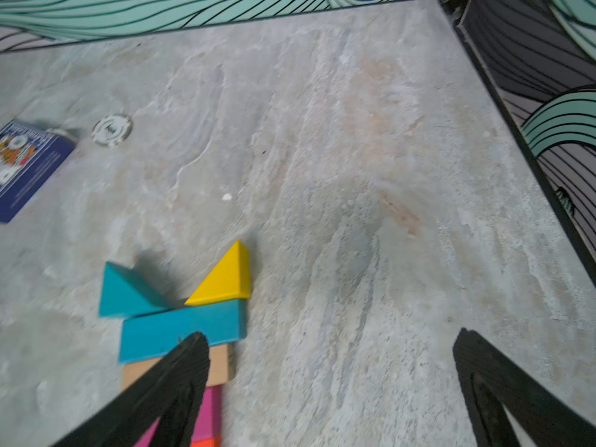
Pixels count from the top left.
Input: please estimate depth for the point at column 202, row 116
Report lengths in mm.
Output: 300 millimeters
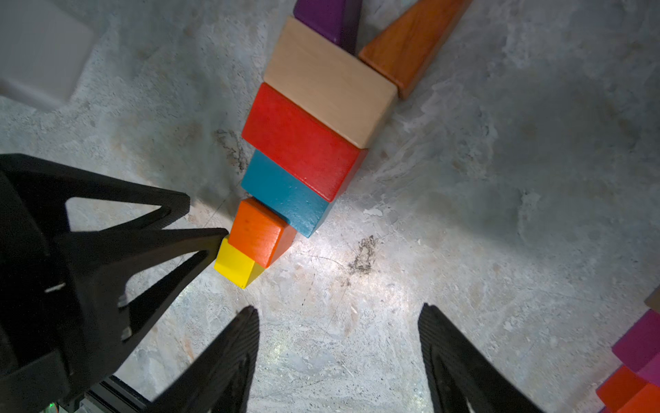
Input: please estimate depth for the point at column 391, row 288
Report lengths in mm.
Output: 146 millimeters
